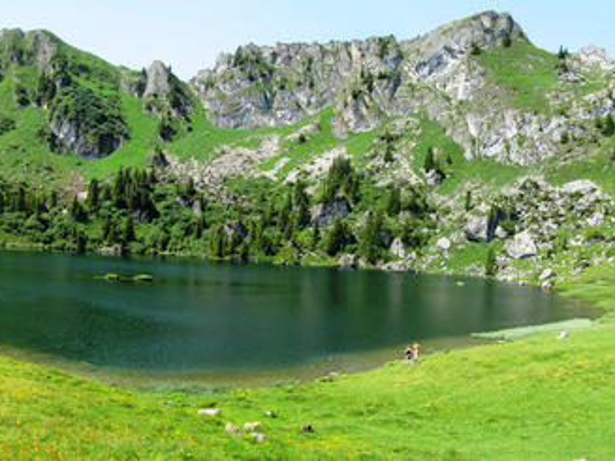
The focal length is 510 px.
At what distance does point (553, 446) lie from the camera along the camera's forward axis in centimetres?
2507

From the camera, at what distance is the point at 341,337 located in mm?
75041

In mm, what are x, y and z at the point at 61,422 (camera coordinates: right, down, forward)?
(-10516, 8253, 20349)

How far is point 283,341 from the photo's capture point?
69.9m

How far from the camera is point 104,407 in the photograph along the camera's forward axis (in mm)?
25643

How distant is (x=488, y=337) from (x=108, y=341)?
175 feet

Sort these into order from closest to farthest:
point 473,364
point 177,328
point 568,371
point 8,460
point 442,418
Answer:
point 8,460
point 442,418
point 568,371
point 473,364
point 177,328

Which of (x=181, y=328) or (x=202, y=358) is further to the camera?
(x=181, y=328)

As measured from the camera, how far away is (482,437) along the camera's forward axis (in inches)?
1073

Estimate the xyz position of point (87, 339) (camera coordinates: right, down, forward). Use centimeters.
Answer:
(-2776, 1384, 6075)

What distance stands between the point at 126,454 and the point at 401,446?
13.2m

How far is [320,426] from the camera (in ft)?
95.9

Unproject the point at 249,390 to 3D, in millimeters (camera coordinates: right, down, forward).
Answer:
(-4917, 12939, 41578)

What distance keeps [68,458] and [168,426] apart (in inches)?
327

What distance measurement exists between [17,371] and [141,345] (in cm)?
2646

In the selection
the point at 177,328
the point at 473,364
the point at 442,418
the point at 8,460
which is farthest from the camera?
the point at 177,328

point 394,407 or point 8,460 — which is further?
point 394,407

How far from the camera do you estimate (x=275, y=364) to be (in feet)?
190

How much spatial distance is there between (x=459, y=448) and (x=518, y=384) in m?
13.0

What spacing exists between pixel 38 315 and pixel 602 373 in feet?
225

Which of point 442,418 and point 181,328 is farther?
point 181,328

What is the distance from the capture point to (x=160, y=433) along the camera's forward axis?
71.1 feet

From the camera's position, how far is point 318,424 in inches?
1171
